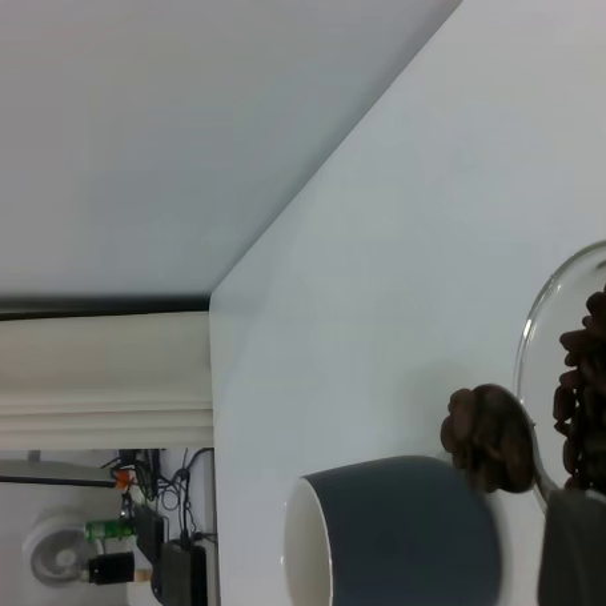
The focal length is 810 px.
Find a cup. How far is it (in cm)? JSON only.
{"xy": [393, 558], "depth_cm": 36.0}
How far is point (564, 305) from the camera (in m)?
0.339
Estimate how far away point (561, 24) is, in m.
0.339
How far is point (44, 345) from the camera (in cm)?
92.4
